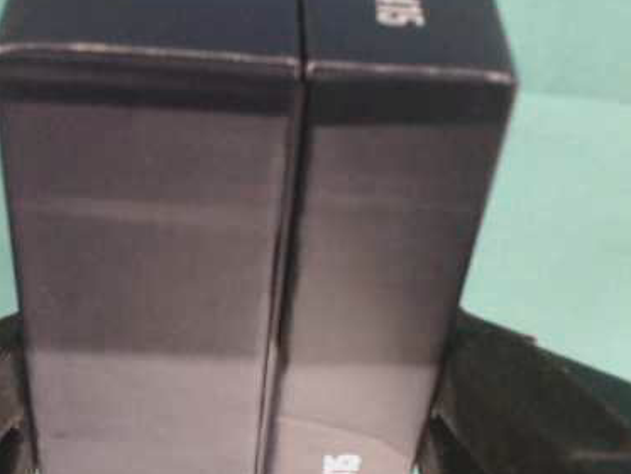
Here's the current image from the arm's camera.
Query: The spot at (263, 403) is how far from the camera? Use metres. Digits only.
Result: 0.128
Query: Guess how far the spot at (300, 263) is from the lens. Use metres. Digits only.
Result: 0.113
Query: What's the distance from my viewpoint to the spot at (97, 119)? Use metres. Digits only.
Result: 0.099
Query: Give the 3D distance separating the spot at (263, 403) and the spot at (329, 227). Use metres. Digits only.
Result: 0.029
Query: How far from the camera would you say the spot at (53, 166) is? Use metres. Digits only.
Result: 0.102
Query: distance from camera to the spot at (224, 251)? Use metres. Digits only.
Result: 0.111
Query: Camera distance of the spot at (489, 137)? Use metres. Digits only.
Result: 0.104
